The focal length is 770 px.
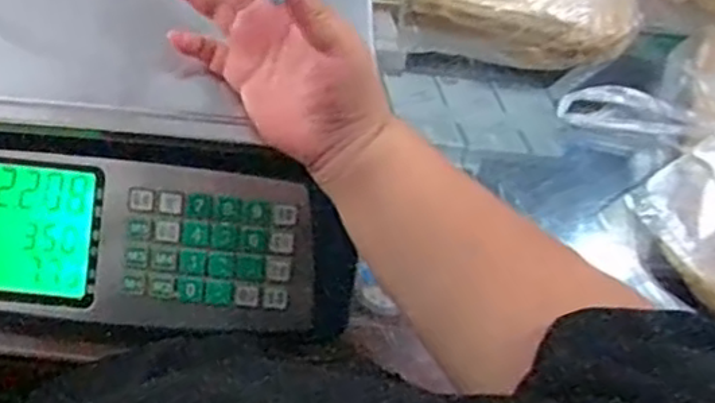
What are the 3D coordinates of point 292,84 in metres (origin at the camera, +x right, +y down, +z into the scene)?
(-0.039, -0.070, 0.457)

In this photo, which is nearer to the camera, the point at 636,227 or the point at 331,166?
the point at 331,166

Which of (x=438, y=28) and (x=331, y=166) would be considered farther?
(x=438, y=28)

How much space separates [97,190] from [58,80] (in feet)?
0.262

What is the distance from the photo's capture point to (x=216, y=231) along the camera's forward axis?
0.519 meters

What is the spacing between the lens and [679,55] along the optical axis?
75.3 centimetres

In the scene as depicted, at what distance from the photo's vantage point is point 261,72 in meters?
0.475

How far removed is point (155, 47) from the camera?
51.3 cm

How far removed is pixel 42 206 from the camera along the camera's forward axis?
0.499 m

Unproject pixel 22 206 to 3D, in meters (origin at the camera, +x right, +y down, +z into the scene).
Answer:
(-0.228, 0.006, 0.495)

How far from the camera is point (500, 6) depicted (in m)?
0.669

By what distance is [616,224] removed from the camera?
2.267 ft

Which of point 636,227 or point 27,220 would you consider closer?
point 27,220

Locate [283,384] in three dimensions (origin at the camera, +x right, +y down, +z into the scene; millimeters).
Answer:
(-52, 121, 527)

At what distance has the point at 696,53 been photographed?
2.431 ft

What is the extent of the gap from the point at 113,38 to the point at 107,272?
0.533 ft

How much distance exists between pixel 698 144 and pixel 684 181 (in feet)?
0.131

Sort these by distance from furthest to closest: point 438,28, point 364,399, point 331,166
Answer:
point 438,28 > point 364,399 > point 331,166

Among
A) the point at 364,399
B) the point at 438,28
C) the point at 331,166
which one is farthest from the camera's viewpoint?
the point at 438,28

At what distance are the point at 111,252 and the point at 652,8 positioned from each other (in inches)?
21.38

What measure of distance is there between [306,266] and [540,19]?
30.8cm

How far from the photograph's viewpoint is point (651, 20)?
0.762 meters

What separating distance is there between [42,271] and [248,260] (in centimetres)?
14.3
